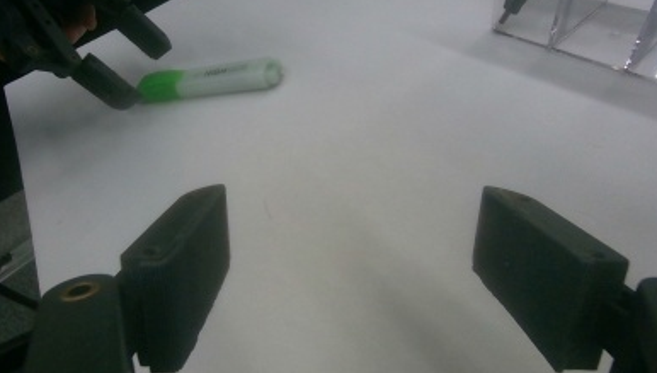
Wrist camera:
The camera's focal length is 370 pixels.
Depth-wise, of the surface at column 620, row 128 and the surface at column 523, row 55, the nearer is the surface at column 620, row 128.
Between the surface at column 448, row 229 and the surface at column 79, row 213, the greater distance from the camera belongs to the surface at column 79, row 213.
Of the surface at column 264, row 87 and the surface at column 378, row 292, the one farther from the camera is the surface at column 264, row 87.
The range from the camera to the surface at column 108, row 193 is 239mm.
The straight-line distance between the surface at column 108, row 193 and the surface at column 523, row 55 is 280mm.
